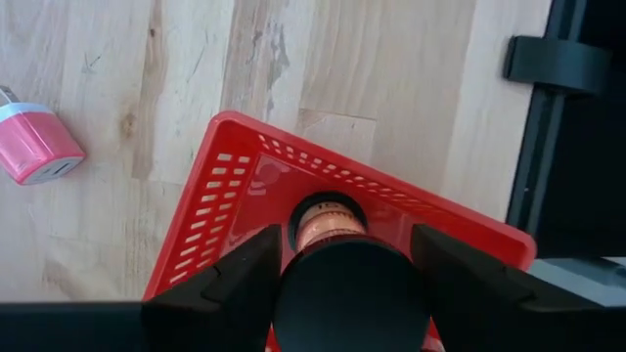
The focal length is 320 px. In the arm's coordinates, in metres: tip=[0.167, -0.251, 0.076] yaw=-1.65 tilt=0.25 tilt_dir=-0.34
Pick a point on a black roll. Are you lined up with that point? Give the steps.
Black roll: pixel (353, 292)
Going straight down, the gripper lands at: (344, 234)
Offset right in the image ≈ -0.003 m
Offset up in the image ≈ -0.006 m
Image right, in the arm's axes = (cos(yaw), sin(yaw)) = (cos(-1.65), sin(-1.65)) = (-0.079, -0.997)
Image up, in the arm's axes = (-sin(yaw), cos(yaw)) = (0.997, -0.079)
Move = offset right × image right + offset up × image up = -0.003 × (-0.079, -0.997) + (-0.006) × (0.997, -0.079) = (-0.006, 0.003) m
Target = tip + move = (0.167, -0.251) + (-0.006, 0.003) = (0.161, -0.248) m
Length of the move = √((-0.006)² + 0.003²) = 0.007 m
Lined up (within 0.02 m)? 0.007 < 0.02, so yes
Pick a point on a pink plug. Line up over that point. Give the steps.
Pink plug: pixel (35, 142)
Going straight down, the gripper lands at: (344, 234)
Offset right in the image ≈ -0.145 m
Offset up in the image ≈ 0.034 m
Image right, in the arm's axes = (cos(yaw), sin(yaw)) = (cos(-1.65), sin(-1.65)) = (-0.079, -0.997)
Image up, in the arm's axes = (-sin(yaw), cos(yaw)) = (0.997, -0.079)
Move = offset right × image right + offset up × image up = -0.145 × (-0.079, -0.997) + 0.034 × (0.997, -0.079) = (0.045, 0.142) m
Target = tip + move = (0.167, -0.251) + (0.045, 0.142) = (0.212, -0.109) m
Length of the move = √(0.045² + 0.142²) = 0.149 m
Lined up already (within 0.02 m)? 0.149 ≥ 0.02, so no
